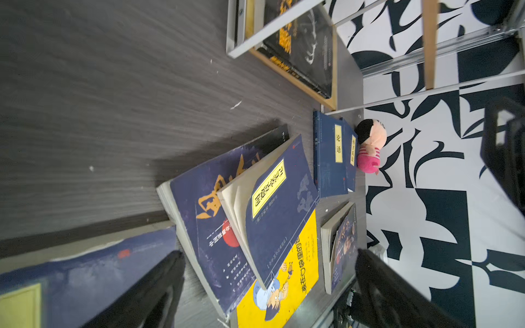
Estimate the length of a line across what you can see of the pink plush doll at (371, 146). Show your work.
Physical size ≈ 17.2 cm
Endpoints: (370, 119), (373, 172)
Size in pixels = √((373 − 370)² + (172 − 119)²) = 53 px
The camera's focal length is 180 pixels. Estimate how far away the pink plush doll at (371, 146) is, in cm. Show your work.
Depth = focal length × physical size ÷ size in pixels = 180 × 17.2 ÷ 53 = 58.4 cm
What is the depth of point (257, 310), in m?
0.248
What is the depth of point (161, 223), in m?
0.172
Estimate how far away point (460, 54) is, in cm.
65.1
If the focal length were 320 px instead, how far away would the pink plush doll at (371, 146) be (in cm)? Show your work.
Depth = focal length × physical size ÷ size in pixels = 320 × 17.2 ÷ 53 = 103.8 cm
